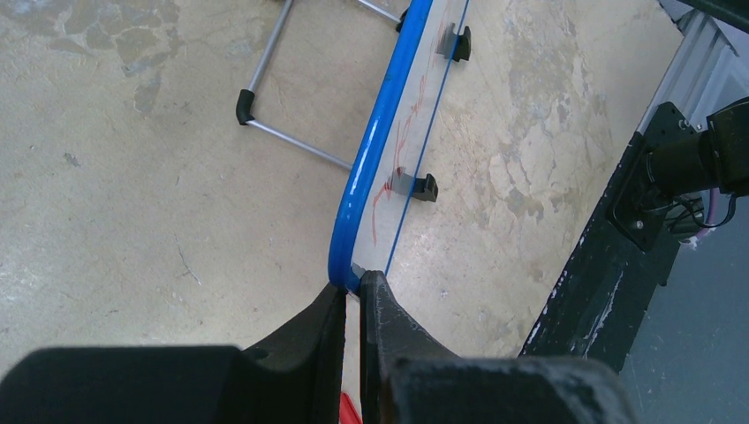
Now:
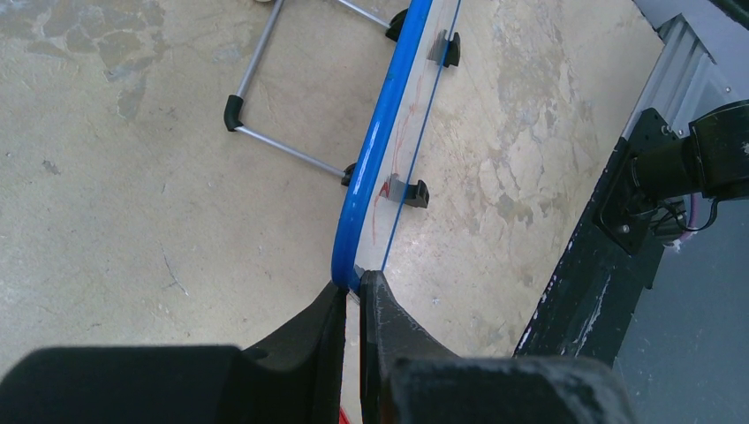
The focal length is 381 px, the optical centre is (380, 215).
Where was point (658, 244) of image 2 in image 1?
[674, 241]
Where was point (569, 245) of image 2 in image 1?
[580, 240]
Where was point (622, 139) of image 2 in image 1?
[637, 133]
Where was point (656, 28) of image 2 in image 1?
[675, 20]
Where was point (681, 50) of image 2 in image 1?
[701, 42]
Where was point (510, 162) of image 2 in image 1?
[521, 157]
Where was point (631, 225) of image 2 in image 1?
[645, 221]
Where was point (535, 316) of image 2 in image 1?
[545, 311]
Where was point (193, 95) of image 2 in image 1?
[207, 90]
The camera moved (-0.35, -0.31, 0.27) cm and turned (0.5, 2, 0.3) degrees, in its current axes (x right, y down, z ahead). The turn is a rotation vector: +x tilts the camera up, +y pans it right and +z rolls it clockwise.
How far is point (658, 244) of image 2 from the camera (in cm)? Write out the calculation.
Same point in image 1: (674, 241)
Lens distortion: small
Corrected for the turn = (674, 241) rotated by (-0.5, -2, -0.3) degrees = (654, 242)
Disparity in x = 654 - 658 = -4 px, too small to triangulate
Estimated depth ≈ 45.5 cm
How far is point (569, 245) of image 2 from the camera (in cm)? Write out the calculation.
Same point in image 1: (580, 240)
Lens distortion: small
Corrected for the turn = (580, 240) rotated by (-0.5, -2, -0.3) degrees = (564, 242)
Disparity in x = 564 - 569 = -5 px, too small to triangulate
Estimated depth ≈ 40.3 cm
